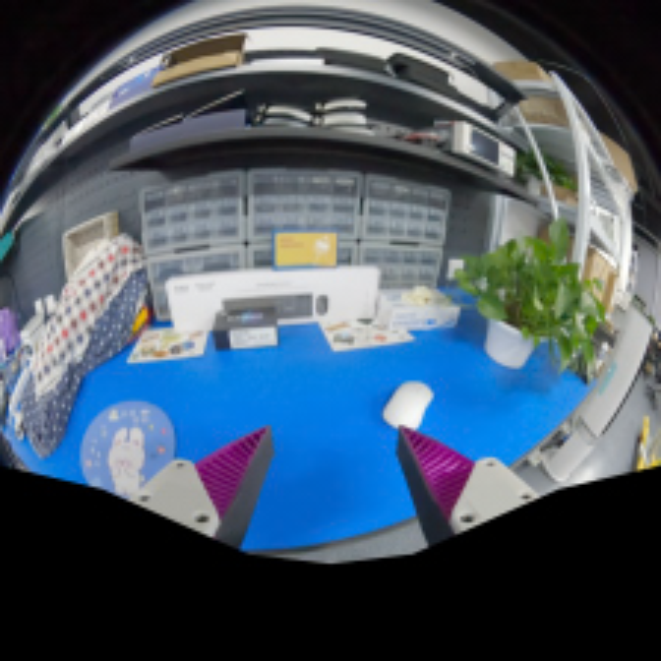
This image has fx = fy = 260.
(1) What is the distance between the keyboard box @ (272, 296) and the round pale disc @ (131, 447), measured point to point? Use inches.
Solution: About 17.8 in.
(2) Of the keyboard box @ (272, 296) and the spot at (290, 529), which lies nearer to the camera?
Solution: The spot at (290, 529) is in front.
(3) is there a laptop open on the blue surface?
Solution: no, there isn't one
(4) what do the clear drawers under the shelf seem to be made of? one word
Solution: plastic
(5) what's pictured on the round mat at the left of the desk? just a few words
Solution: a white cartoon bunny
